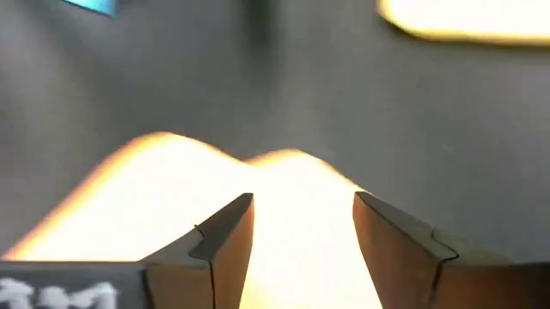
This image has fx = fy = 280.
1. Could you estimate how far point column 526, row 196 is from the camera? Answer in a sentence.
In camera coordinates, point column 526, row 196 has a depth of 14.8 centimetres.
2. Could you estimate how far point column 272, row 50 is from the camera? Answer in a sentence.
In camera coordinates, point column 272, row 50 has a depth of 19.2 centimetres.
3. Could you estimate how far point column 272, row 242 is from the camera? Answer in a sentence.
In camera coordinates, point column 272, row 242 has a depth of 14.6 centimetres.
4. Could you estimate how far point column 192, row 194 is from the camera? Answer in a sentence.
In camera coordinates, point column 192, row 194 has a depth of 15.7 centimetres.
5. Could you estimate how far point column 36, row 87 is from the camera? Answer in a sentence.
In camera coordinates, point column 36, row 87 has a depth of 19.2 centimetres.
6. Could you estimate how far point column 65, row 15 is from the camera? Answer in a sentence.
In camera coordinates, point column 65, row 15 has a depth of 21.6 centimetres.
